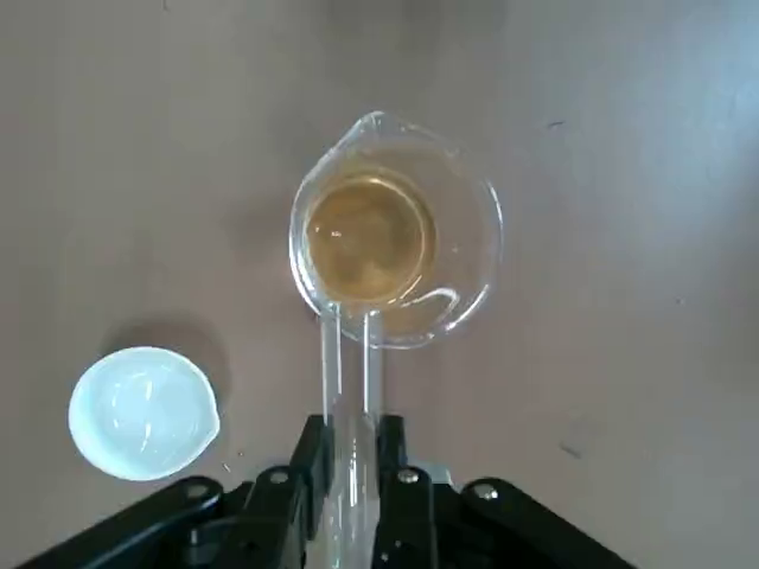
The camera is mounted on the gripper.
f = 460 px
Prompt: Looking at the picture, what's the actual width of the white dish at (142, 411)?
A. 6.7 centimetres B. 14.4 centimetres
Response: A. 6.7 centimetres

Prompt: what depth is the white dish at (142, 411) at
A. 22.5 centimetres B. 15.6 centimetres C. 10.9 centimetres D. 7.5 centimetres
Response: A. 22.5 centimetres

